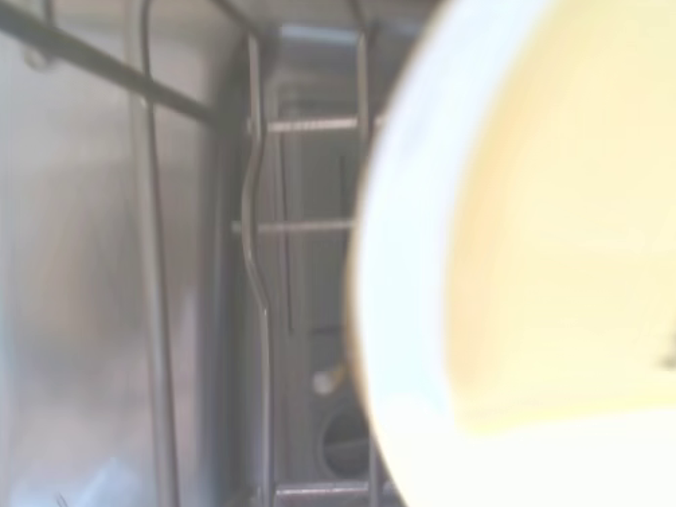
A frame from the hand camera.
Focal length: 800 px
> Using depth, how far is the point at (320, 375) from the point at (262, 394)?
26 millimetres
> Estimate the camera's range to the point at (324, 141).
353 millimetres
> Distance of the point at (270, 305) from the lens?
352 millimetres
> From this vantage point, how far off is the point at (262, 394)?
354 millimetres
